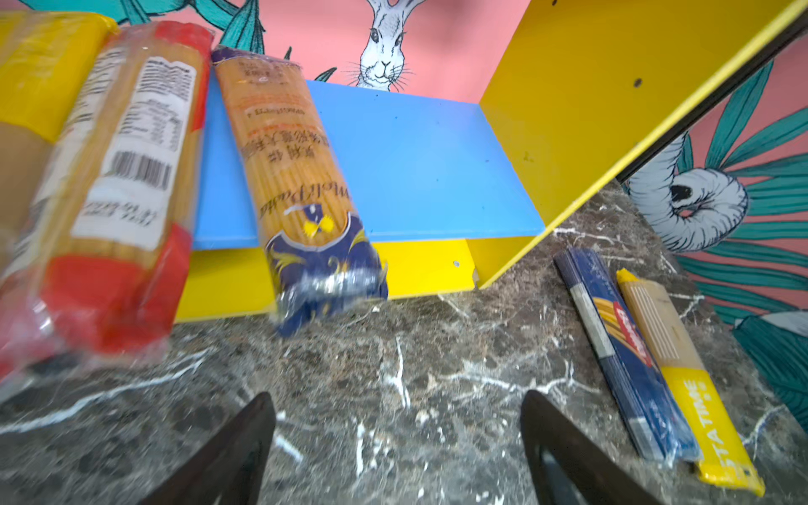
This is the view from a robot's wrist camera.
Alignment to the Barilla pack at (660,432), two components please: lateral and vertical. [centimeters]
31.0 to the right / 24.3 down

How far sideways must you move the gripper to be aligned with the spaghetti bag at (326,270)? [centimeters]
4.0 to the left

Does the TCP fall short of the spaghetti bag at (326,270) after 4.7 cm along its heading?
Yes.

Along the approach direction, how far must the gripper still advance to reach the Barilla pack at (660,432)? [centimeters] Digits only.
13.7

